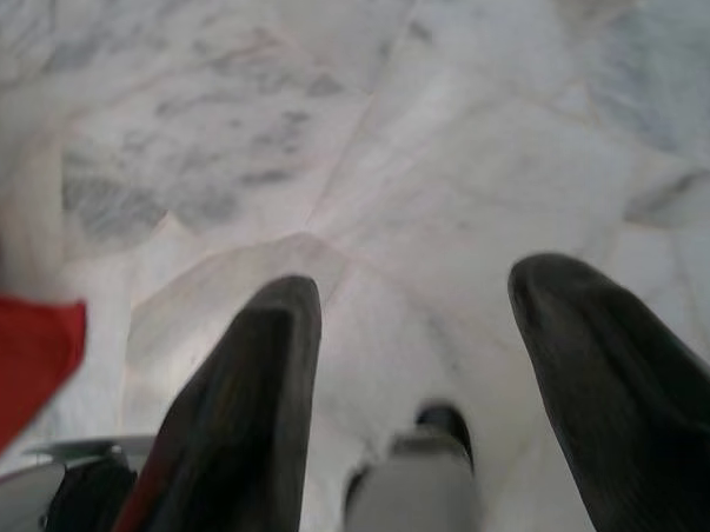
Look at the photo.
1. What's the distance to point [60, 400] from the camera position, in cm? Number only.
74.5
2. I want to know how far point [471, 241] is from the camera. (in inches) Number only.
25.5
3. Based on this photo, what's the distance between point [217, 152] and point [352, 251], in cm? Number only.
27.3
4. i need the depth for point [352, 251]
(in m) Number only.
0.678
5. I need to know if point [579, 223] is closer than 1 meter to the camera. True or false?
True
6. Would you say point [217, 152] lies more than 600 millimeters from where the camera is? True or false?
True
